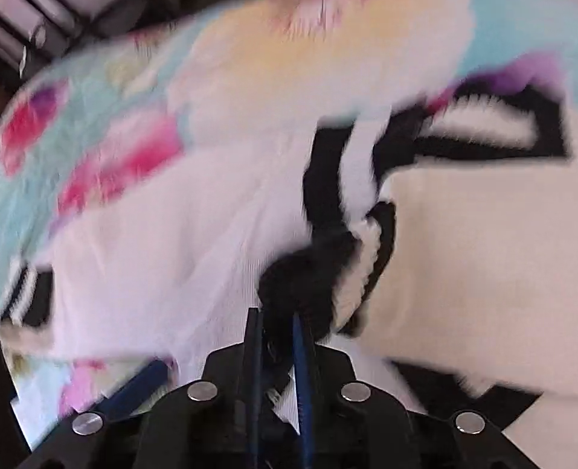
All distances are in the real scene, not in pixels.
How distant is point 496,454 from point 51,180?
1.523 ft

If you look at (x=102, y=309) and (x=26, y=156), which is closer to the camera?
(x=102, y=309)

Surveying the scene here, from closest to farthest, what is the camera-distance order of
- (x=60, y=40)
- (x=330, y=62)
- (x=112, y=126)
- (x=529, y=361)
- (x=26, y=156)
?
(x=529, y=361), (x=330, y=62), (x=112, y=126), (x=26, y=156), (x=60, y=40)

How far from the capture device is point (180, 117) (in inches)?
11.49

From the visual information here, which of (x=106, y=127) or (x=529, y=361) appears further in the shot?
(x=106, y=127)

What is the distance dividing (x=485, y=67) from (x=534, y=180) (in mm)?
88

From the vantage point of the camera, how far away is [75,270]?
292 mm

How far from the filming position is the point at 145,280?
259 millimetres

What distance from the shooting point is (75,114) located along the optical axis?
1.272 feet

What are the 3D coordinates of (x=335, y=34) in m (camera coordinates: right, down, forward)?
(0.036, -0.151, 0.251)

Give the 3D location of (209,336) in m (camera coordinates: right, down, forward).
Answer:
(-0.050, 0.064, 0.225)

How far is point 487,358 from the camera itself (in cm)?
16.0

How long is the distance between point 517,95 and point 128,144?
317 millimetres

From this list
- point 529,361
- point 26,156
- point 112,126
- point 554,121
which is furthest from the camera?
point 26,156

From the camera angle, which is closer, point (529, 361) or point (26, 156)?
point (529, 361)

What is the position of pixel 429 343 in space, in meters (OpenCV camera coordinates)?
(0.070, 0.054, 0.171)

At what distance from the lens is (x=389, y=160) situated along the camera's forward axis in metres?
0.192

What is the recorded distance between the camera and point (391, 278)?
7.11 inches

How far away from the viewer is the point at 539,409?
0.469 ft

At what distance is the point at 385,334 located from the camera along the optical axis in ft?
0.583

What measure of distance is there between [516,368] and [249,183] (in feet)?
0.641

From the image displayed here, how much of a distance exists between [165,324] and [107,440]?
0.187 metres

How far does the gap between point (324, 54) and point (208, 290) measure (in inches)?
7.36
